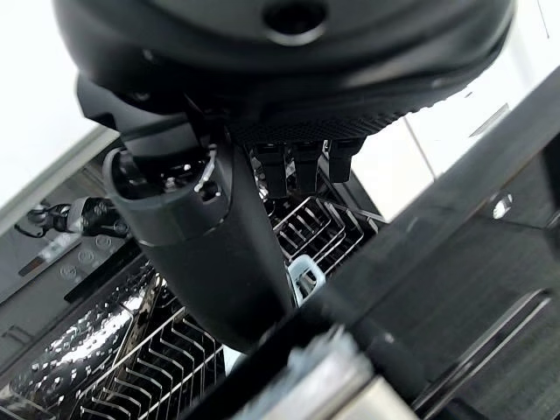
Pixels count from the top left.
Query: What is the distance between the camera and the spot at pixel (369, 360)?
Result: The depth is 0.072 m.
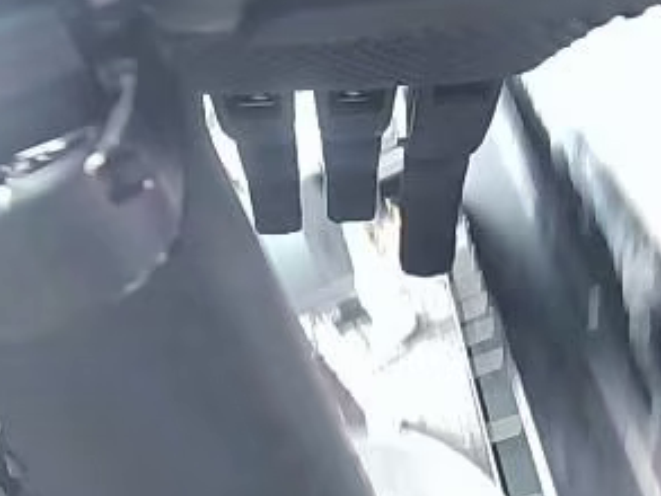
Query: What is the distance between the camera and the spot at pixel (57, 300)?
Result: The depth is 0.058 m.
